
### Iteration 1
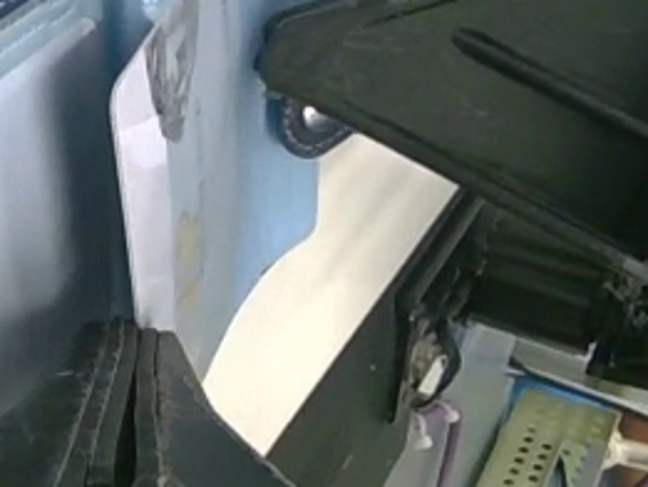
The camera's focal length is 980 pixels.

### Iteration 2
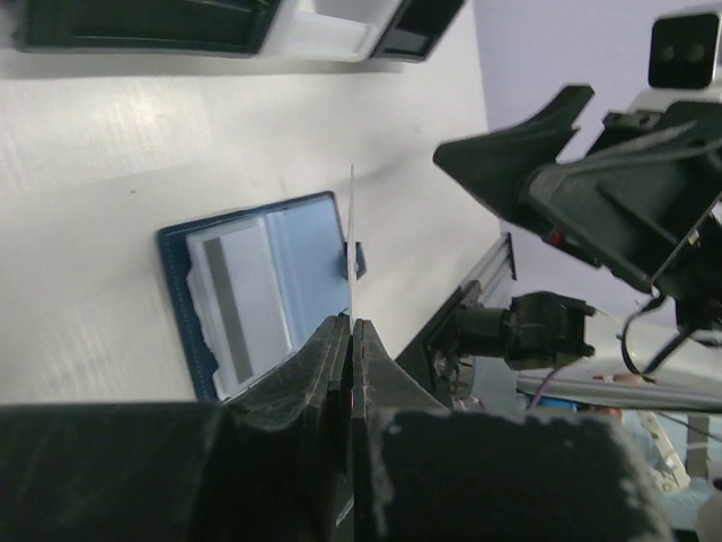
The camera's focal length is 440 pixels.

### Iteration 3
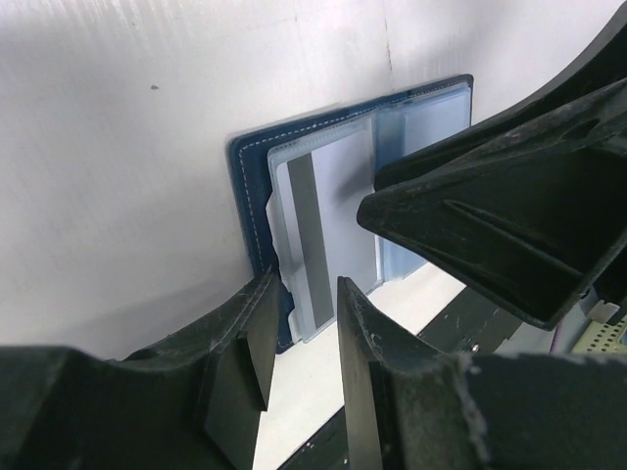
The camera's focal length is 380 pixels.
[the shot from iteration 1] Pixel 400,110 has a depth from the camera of 185 mm.
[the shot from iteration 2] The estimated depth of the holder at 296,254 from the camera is 303 mm.
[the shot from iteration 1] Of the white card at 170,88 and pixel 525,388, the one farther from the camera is pixel 525,388.
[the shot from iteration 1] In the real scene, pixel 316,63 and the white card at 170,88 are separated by 44 mm, point to point.
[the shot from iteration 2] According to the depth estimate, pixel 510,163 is 280 mm from the camera.
